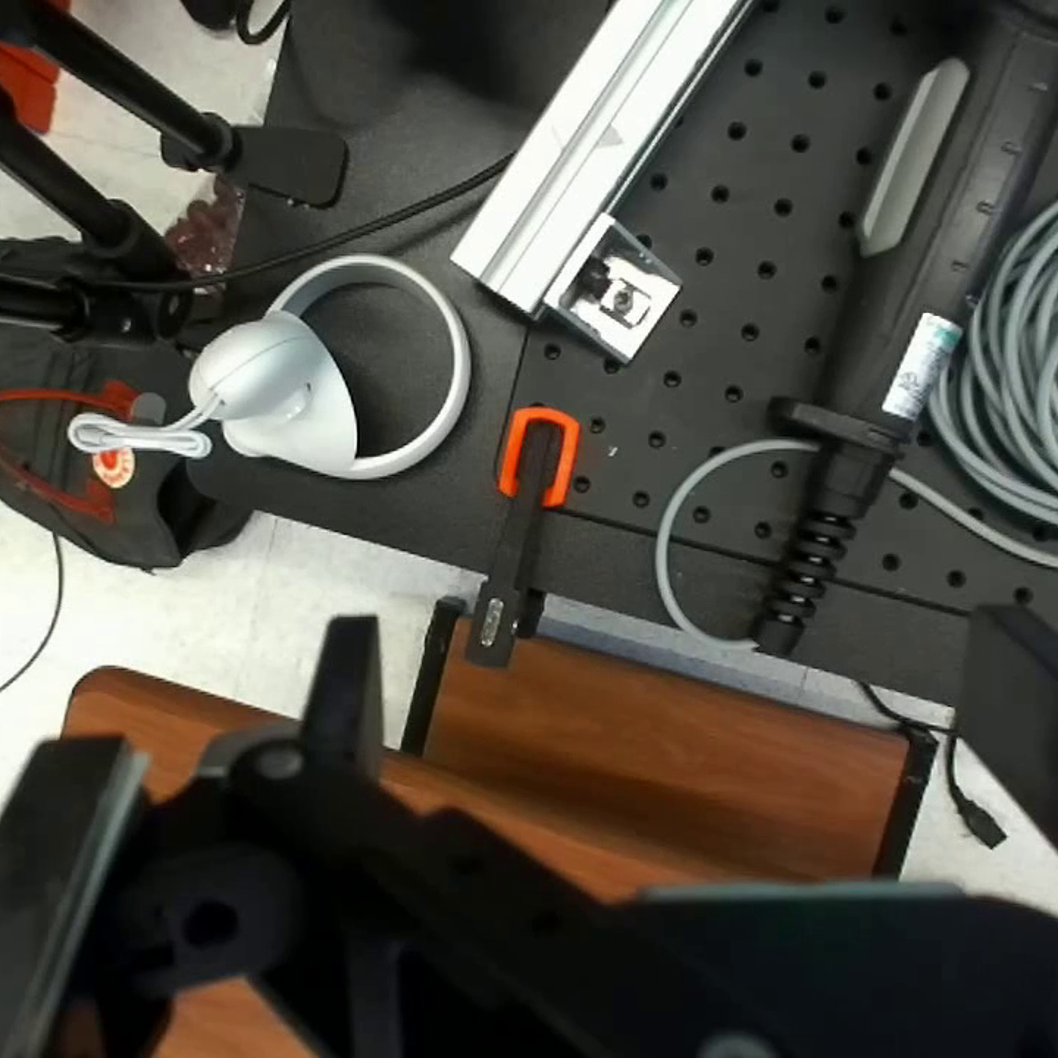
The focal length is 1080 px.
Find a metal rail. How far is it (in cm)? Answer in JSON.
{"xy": [598, 134], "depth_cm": 44.6}
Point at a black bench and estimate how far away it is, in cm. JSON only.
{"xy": [760, 190], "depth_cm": 45.9}
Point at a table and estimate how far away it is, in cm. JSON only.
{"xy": [159, 713], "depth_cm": 47.1}
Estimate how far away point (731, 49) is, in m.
0.456
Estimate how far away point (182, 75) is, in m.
1.260
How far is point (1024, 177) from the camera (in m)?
0.405
